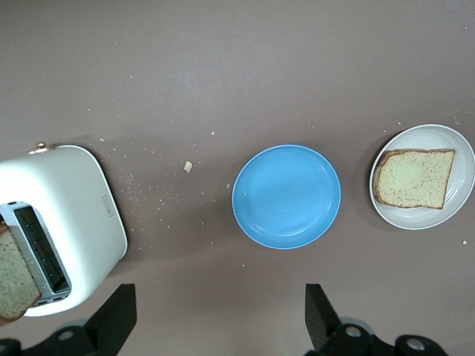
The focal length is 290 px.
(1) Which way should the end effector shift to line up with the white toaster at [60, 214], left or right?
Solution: Left
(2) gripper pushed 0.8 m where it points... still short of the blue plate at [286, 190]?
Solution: No
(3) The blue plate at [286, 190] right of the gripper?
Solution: Yes
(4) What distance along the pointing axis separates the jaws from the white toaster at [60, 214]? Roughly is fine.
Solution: About 21 cm
